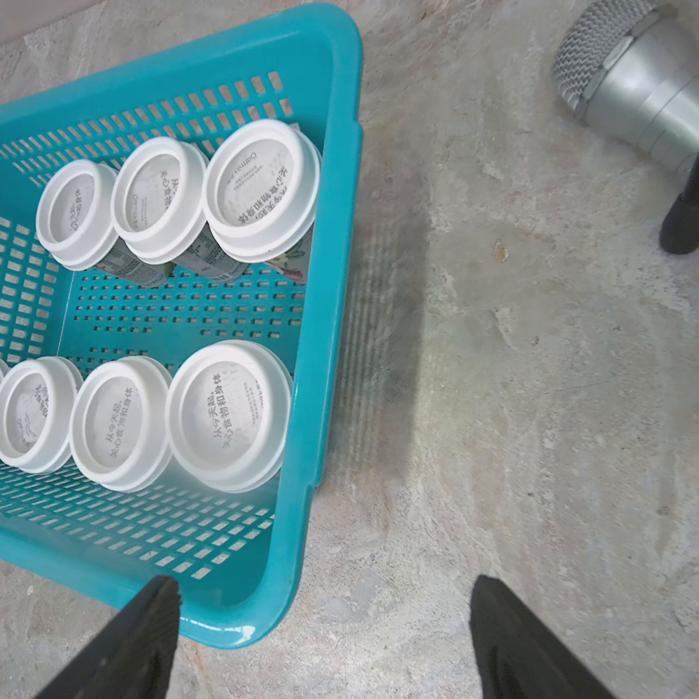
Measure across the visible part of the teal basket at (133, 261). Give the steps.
Actual size ≈ 26.8 cm
Edge pixels: (62, 583), (181, 45)
Size in the image = √((181 − 62)² + (583 − 45)²) = 551 px
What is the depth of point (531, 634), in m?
0.07
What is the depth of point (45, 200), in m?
0.28
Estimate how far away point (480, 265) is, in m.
0.24
